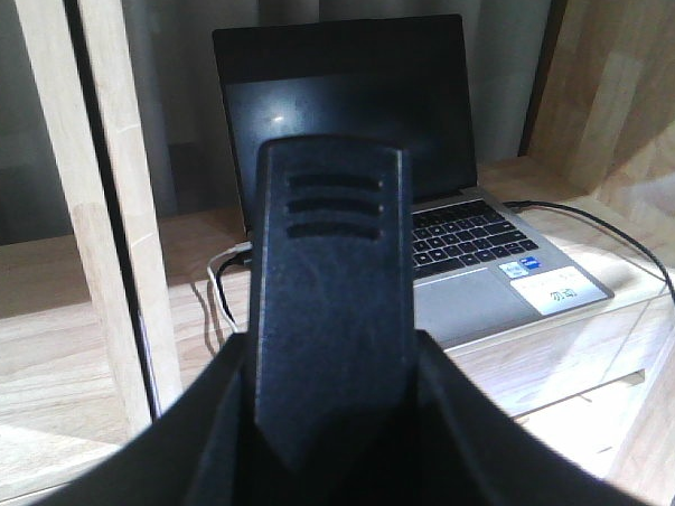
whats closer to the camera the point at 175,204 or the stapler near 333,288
the stapler near 333,288
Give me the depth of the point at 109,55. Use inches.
10.0 inches
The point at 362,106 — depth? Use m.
0.629 metres
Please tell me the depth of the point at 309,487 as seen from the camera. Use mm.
66 millimetres
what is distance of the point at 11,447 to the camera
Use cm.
39.2 centimetres
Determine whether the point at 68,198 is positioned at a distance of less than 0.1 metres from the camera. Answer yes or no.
no
